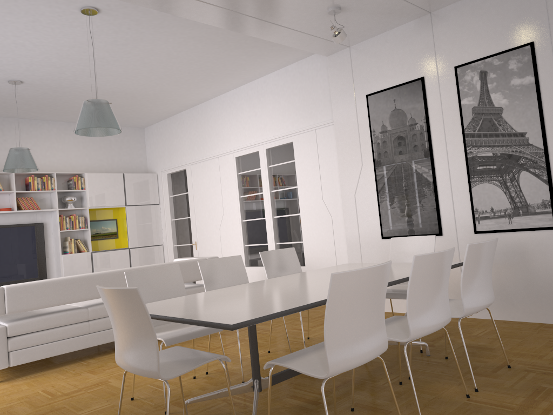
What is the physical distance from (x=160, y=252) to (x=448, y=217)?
20.6ft

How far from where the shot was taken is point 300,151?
6.96 m

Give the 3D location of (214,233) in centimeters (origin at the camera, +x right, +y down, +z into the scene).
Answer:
(-110, 64, 852)

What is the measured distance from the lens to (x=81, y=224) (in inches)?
344

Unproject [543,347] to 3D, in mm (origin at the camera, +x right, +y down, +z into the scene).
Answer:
(2110, 1187, 3784)

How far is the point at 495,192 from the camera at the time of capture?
15.8 ft

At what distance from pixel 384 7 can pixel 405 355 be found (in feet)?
12.3

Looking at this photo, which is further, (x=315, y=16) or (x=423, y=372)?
(x=315, y=16)

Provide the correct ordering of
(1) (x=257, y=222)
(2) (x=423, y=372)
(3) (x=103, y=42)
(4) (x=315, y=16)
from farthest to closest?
1. (1) (x=257, y=222)
2. (3) (x=103, y=42)
3. (4) (x=315, y=16)
4. (2) (x=423, y=372)

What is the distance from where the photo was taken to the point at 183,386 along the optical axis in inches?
146

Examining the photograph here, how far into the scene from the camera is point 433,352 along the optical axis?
13.0 ft

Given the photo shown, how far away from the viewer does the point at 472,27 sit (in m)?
4.94

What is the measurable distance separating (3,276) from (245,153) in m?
4.50

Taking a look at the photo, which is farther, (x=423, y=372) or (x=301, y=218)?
(x=301, y=218)

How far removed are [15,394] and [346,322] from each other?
3144 mm

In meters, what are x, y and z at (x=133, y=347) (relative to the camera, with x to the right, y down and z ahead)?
(-0.74, 0.78, 2.48)

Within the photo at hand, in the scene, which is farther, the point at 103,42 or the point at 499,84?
the point at 103,42

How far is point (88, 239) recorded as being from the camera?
8841 mm

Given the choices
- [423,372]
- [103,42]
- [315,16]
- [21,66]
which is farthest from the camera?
[21,66]

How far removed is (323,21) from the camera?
17.1ft

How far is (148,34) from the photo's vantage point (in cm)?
553

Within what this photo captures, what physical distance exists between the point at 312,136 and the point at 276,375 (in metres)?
4.20

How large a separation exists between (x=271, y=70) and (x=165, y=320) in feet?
17.4
